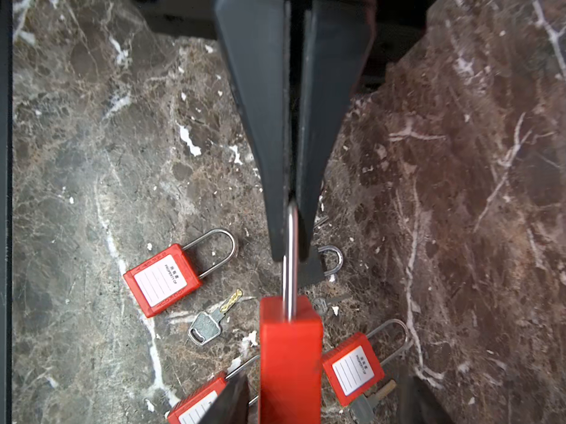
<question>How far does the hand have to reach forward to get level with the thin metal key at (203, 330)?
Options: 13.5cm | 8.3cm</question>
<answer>13.5cm</answer>
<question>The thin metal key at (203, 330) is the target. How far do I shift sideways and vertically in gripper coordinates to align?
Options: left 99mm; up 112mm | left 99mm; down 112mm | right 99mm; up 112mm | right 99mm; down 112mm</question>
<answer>left 99mm; down 112mm</answer>
